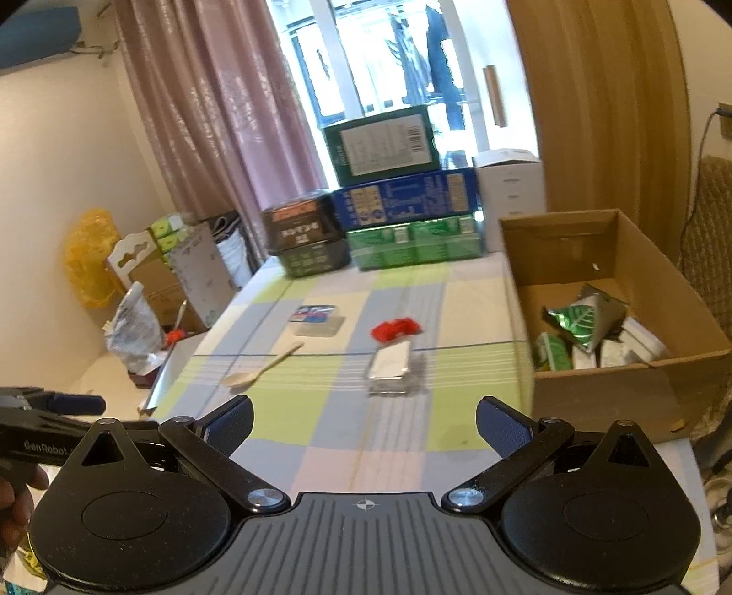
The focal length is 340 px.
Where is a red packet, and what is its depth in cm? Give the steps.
Position in the image: (395, 330)
Endpoints: (372, 337), (417, 322)
Span in pixels = √((417 - 372)² + (337 - 322)²) = 47 px
Real span ≈ 7.1 cm
Depth = focal length · real span / span in pixels = 340 · 7.1 / 47 = 51.4 cm
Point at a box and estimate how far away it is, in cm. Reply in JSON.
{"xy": [595, 398], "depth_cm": 22.7}
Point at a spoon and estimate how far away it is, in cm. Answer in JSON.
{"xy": [239, 379], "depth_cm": 52.4}
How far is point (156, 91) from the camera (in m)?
1.36
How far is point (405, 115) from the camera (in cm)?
51.4
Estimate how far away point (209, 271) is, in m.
1.42
